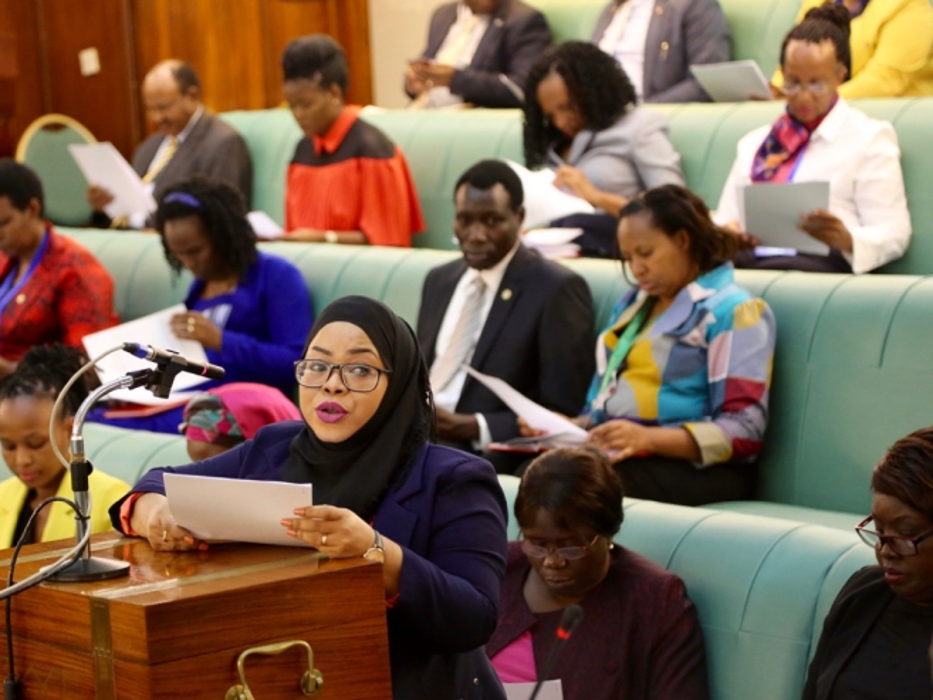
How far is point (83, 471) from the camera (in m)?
3.787
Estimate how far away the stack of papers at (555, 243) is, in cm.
890.6
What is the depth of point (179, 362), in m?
4.039
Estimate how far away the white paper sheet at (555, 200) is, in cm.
917.2
